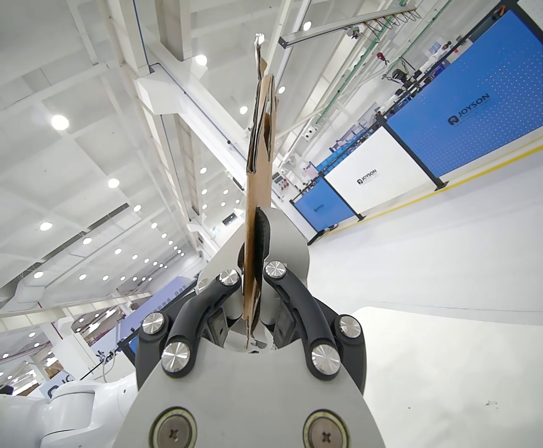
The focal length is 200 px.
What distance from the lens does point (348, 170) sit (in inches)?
135.45

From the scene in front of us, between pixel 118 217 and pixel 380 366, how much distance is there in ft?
18.086

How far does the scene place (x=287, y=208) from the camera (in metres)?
3.929

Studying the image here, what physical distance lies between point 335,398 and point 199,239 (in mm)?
6332

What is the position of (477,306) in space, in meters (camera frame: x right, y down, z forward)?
(1.219, 0.487, 1.045)

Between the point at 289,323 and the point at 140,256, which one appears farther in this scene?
the point at 140,256

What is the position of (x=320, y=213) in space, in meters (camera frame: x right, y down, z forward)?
(1.215, -0.120, 4.264)

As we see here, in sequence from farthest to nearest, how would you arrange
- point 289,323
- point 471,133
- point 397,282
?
point 471,133, point 397,282, point 289,323

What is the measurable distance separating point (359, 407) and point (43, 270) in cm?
601.8

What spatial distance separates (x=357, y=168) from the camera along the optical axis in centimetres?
329.8

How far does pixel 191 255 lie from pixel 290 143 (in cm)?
439.2

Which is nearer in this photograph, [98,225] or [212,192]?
[98,225]

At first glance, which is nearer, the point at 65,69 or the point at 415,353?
the point at 415,353

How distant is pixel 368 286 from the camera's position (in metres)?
1.990

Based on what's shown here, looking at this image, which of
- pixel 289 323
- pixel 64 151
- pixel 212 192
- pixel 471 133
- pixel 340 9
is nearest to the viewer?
pixel 289 323

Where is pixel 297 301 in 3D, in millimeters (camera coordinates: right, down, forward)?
(13, 30, 74)

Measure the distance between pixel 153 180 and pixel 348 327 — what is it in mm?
5378

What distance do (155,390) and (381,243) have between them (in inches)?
113.60

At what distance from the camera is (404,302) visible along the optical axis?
1.498m

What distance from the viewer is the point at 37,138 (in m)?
2.570

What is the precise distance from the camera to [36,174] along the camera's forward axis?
2864 millimetres

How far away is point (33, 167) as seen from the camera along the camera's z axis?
2777 millimetres

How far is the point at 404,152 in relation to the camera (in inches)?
104.20
